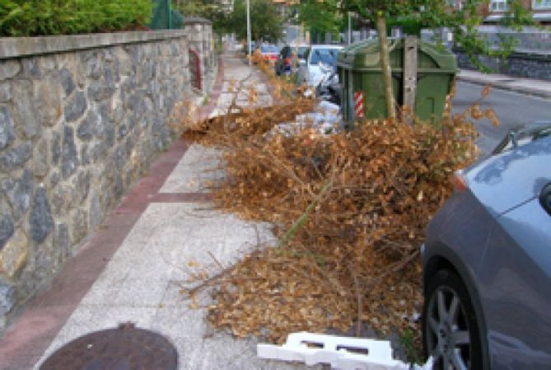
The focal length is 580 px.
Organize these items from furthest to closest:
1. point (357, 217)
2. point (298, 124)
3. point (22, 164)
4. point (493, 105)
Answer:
point (493, 105) > point (298, 124) > point (357, 217) > point (22, 164)

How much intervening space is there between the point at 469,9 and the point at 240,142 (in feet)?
9.26

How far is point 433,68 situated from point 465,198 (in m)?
5.19

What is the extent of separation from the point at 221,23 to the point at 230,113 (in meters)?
39.1

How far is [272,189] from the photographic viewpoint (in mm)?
6066

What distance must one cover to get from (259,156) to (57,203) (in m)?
2.09

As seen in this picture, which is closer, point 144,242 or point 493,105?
point 144,242

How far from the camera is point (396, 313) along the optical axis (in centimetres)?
381

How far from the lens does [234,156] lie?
627 centimetres

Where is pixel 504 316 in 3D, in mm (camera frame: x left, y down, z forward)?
(-907, 522, 2283)

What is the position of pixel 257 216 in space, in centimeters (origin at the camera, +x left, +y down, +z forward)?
(18, 31, 573)

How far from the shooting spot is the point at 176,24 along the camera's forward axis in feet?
41.8

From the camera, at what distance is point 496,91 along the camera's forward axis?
69.8ft

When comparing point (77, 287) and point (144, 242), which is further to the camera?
point (144, 242)

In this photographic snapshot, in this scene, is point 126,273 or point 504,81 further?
point 504,81

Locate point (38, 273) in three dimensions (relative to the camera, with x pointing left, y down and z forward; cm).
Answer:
(169, 63, 410)

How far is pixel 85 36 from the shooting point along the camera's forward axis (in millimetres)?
5113

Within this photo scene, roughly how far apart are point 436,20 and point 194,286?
384 cm

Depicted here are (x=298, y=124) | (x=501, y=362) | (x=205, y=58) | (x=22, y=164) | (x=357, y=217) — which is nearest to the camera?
(x=501, y=362)

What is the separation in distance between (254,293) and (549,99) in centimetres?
1709

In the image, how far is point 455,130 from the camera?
5.22 metres

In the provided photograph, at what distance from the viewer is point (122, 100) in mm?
6488

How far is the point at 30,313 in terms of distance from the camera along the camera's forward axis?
3.85 meters
